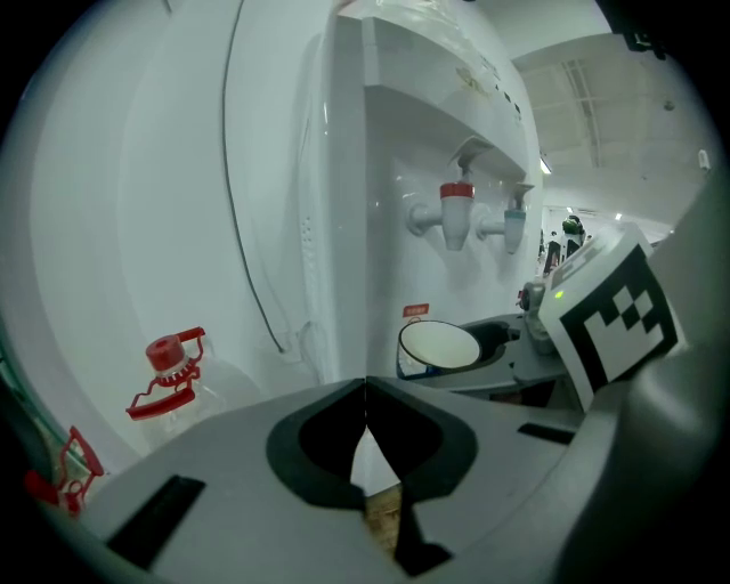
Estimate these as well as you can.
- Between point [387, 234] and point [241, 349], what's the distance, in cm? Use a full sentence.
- The 3D distance between point [387, 234] and point [241, 349] comes to 40.1 cm.
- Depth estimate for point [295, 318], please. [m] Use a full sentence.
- In camera coordinates, point [295, 318] has a depth of 0.369 m.
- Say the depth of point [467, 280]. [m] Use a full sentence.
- Point [467, 280] is at a depth of 0.198 m.
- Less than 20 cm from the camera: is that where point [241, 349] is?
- no
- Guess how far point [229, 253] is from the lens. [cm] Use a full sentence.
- From the viewpoint of this photo, point [229, 253] is 27.5 cm away.
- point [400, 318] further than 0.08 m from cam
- yes
